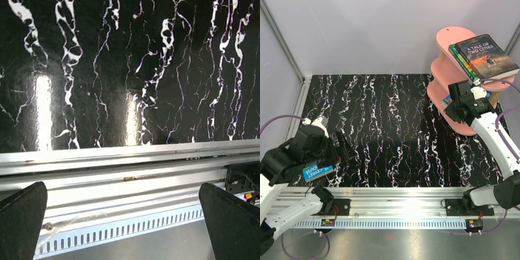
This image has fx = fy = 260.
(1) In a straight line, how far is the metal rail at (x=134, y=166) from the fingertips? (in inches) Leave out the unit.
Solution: 12.1
